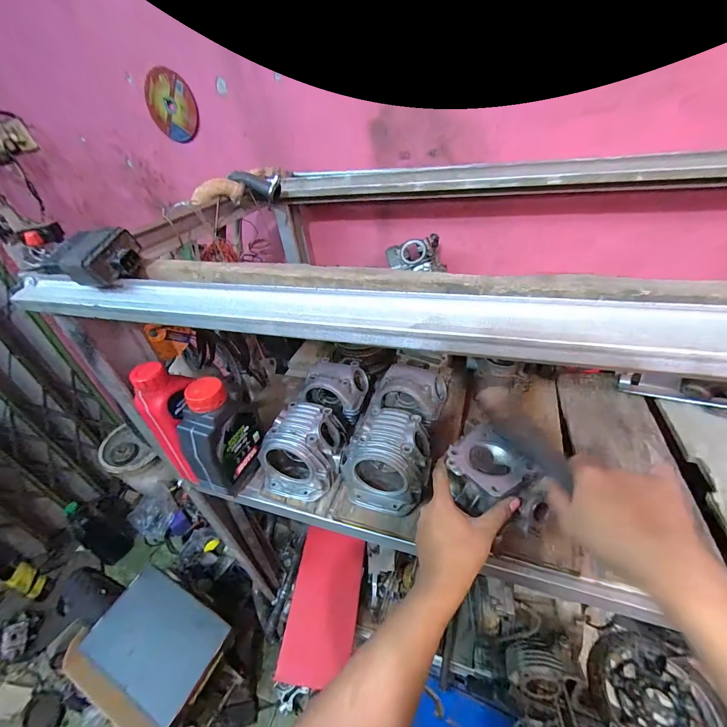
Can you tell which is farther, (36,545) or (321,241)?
(36,545)

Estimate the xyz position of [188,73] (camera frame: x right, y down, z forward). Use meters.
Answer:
(-0.393, -0.653, 0.764)

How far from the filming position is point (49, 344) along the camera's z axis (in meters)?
1.456

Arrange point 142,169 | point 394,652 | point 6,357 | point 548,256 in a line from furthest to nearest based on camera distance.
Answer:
1. point 6,357
2. point 142,169
3. point 548,256
4. point 394,652

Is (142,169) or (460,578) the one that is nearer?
(460,578)

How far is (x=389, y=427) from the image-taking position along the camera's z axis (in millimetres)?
516

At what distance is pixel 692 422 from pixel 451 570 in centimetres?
55.7

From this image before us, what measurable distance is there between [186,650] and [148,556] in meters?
0.651

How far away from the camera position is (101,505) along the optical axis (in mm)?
1710

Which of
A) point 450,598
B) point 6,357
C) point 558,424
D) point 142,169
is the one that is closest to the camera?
point 450,598

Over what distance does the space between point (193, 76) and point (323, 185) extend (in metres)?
0.408

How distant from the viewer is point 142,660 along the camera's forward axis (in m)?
0.991

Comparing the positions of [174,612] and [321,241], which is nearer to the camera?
[321,241]

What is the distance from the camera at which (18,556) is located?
133.1cm

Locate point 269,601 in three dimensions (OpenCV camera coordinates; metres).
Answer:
(-0.261, 0.662, 0.944)

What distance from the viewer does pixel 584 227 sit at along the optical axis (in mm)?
728

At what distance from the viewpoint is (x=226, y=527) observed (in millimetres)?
762

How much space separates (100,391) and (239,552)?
54.05 inches

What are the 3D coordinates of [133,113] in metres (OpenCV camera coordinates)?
(-0.557, -0.607, 0.823)

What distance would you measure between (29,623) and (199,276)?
184.7 cm

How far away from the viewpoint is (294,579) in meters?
0.934

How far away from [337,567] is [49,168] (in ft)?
4.588

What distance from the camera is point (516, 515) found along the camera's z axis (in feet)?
1.413
